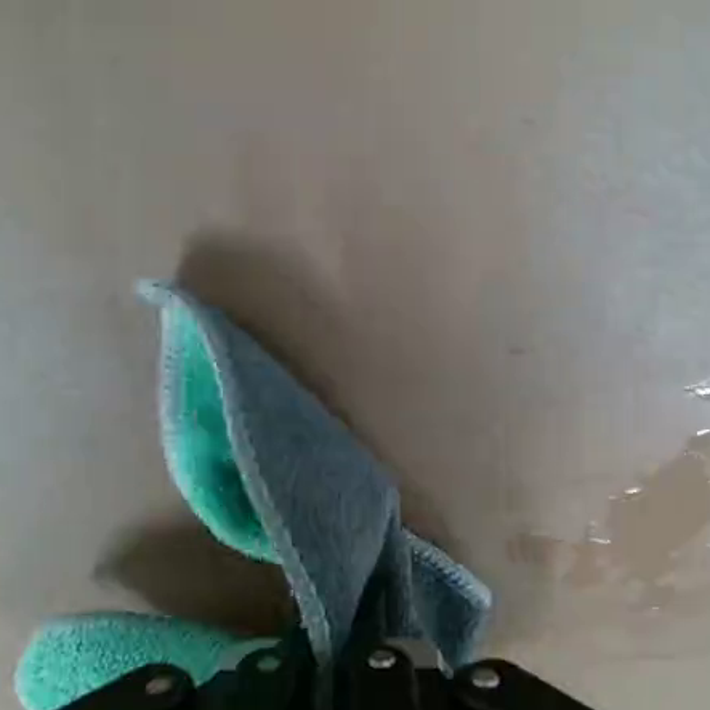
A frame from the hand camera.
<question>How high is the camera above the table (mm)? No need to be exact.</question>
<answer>Roughly 145mm</answer>
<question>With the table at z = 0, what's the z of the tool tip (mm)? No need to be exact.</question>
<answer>Roughly 29mm</answer>
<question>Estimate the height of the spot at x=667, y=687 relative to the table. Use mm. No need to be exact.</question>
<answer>Roughly 0mm</answer>
